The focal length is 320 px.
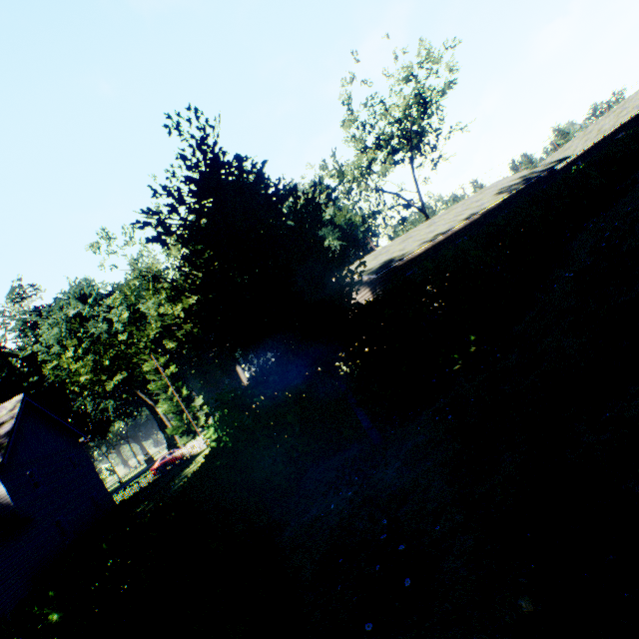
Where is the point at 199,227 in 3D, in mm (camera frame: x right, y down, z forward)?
(-2693, -2067, 7152)

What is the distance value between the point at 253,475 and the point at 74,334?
212ft

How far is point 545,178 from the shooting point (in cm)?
2659

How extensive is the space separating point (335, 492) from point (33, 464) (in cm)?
2408

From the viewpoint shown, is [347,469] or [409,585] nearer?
[409,585]

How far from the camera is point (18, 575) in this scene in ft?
51.1

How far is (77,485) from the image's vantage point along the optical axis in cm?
2366

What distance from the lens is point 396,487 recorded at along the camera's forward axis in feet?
19.0

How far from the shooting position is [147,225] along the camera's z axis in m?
6.81

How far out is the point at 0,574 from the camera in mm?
14812

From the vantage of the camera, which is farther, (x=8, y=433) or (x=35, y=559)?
(x=8, y=433)

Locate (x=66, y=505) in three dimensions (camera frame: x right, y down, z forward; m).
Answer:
(-16.95, 12.47, 21.39)

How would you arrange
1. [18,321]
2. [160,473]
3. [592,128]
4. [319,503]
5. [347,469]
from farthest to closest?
1. [18,321]
2. [592,128]
3. [160,473]
4. [347,469]
5. [319,503]

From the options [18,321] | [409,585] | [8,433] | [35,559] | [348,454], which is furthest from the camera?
[18,321]

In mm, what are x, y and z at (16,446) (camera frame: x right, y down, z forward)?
(-19250, 8087, 20297)

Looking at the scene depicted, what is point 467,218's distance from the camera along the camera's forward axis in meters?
22.1

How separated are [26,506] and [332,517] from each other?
871 inches

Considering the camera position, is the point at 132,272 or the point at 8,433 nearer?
the point at 8,433

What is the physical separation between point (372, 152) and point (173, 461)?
39121mm

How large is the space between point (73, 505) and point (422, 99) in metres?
50.4

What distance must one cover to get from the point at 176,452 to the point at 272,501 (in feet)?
96.4

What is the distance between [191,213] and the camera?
24.7 ft

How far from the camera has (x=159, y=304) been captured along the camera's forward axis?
54.3m
